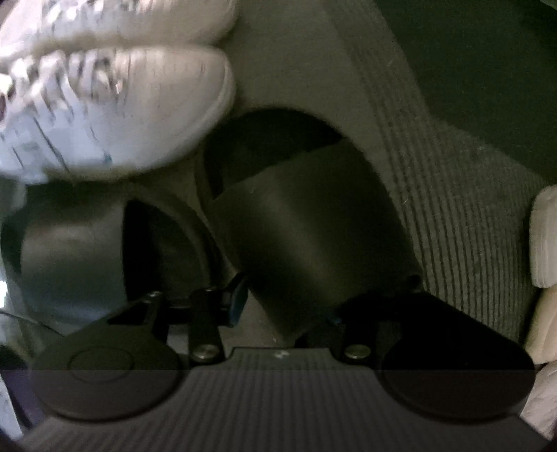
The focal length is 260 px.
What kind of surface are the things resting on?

They are resting on a grey mat with a ribbed texture.

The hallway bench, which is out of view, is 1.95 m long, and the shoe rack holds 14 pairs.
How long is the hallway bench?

1.95 m long

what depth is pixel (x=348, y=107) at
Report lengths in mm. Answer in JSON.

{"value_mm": 192}

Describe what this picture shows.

A close view past a gripper's two fingers shows dark slip-on footwear, with white footwear to the upper left and pale items at the right edge.

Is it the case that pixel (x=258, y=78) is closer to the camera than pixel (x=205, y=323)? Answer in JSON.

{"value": false}

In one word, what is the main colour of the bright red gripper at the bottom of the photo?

Black

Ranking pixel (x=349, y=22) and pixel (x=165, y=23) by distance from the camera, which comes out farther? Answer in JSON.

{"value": "pixel (x=349, y=22)"}

